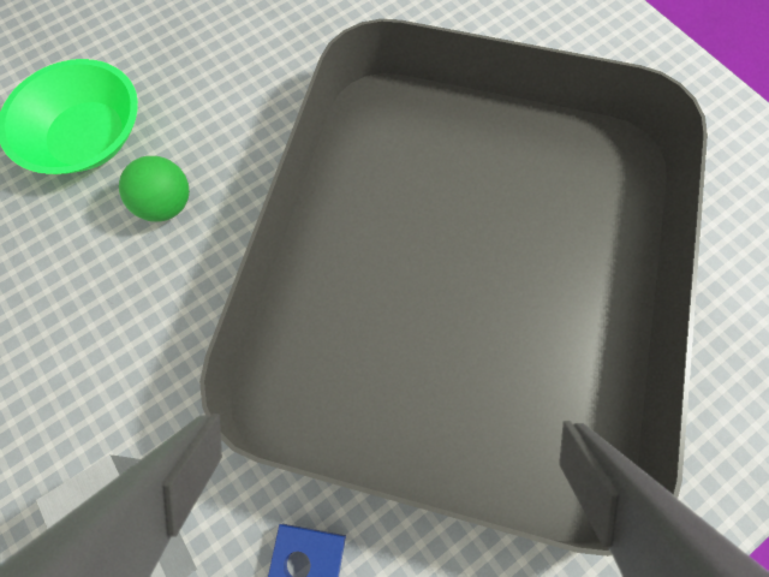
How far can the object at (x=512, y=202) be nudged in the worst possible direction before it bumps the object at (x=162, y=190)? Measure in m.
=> 0.064 m.
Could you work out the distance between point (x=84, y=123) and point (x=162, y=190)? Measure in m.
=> 0.114 m.
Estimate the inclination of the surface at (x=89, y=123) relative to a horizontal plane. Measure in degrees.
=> 0 degrees.
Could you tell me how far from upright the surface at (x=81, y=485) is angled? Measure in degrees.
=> 90 degrees.
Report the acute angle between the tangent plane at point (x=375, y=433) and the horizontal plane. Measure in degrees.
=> 0 degrees.
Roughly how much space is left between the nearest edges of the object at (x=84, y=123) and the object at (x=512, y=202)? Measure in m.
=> 0.116 m.
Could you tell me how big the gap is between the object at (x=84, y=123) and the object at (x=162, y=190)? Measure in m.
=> 0.018 m.
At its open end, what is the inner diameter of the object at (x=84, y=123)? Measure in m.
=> 0.085 m.
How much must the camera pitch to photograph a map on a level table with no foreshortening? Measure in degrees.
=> 21 degrees.
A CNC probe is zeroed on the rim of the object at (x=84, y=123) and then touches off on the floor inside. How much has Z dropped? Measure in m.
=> 0.021 m.
